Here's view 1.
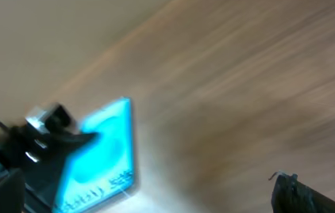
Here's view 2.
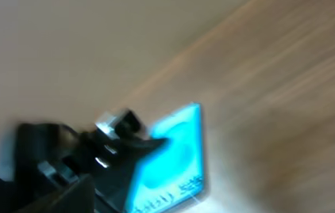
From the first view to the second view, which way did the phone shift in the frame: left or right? Right.
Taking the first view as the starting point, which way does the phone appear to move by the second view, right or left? Right.
